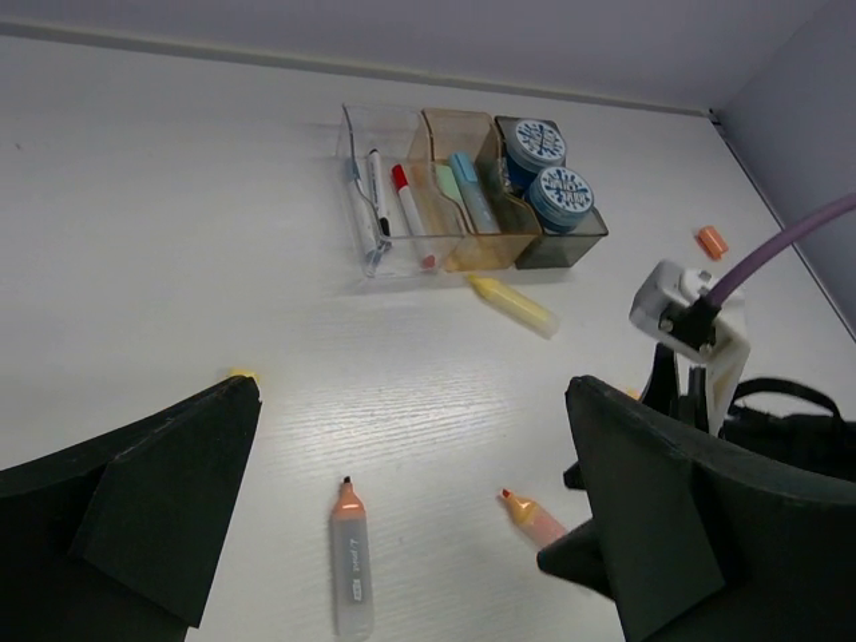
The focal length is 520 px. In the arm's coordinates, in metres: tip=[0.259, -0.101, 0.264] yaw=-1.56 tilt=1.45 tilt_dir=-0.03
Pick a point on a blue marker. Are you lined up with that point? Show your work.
Blue marker: pixel (483, 220)
Going straight down, the gripper lands at: (305, 539)
Offset right in the image ≈ 0.142 m
Offset up in the image ≈ 0.315 m
Image right, in the arm's axes = (cos(yaw), sin(yaw)) = (cos(-1.56), sin(-1.56)) = (0.011, -1.000)
Image up, in the arm's axes = (-sin(yaw), cos(yaw)) = (1.000, 0.011)
Move = offset right · image right + offset up · image up = 0.142 · (0.011, -1.000) + 0.315 · (1.000, 0.011) = (0.317, -0.139) m
New position = tip + move = (0.259, -0.101) + (0.317, -0.139) = (0.576, -0.240) m
Length of the move = √(0.317² + (-0.139)²) = 0.346 m
Lined up (within 0.02 m)? 0.346 ≥ 0.02, so no
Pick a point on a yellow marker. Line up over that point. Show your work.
Yellow marker: pixel (503, 297)
Going straight down, the gripper lands at: (305, 539)
Offset right in the image ≈ 0.161 m
Offset up in the image ≈ 0.227 m
Image right, in the arm's axes = (cos(yaw), sin(yaw)) = (cos(-1.56), sin(-1.56)) = (0.011, -1.000)
Image up, in the arm's axes = (-sin(yaw), cos(yaw)) = (1.000, 0.011)
Move = offset right · image right + offset up · image up = 0.161 · (0.011, -1.000) + 0.227 · (1.000, 0.011) = (0.229, -0.159) m
New position = tip + move = (0.259, -0.101) + (0.229, -0.159) = (0.488, -0.260) m
Length of the move = √(0.229² + (-0.159)²) = 0.279 m
Lined up before the move (within 0.02 m)? 0.279 ≥ 0.02, so no
